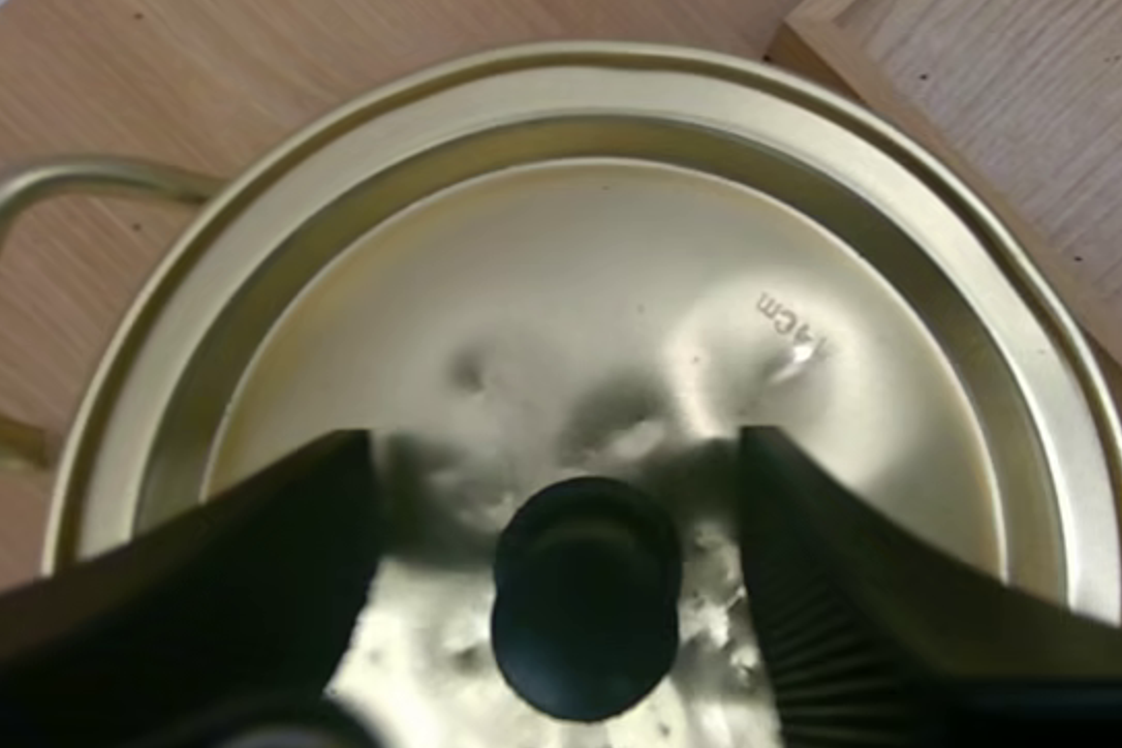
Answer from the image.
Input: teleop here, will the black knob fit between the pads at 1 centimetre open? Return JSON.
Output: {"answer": false}
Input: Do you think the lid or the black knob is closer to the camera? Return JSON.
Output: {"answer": "black knob"}
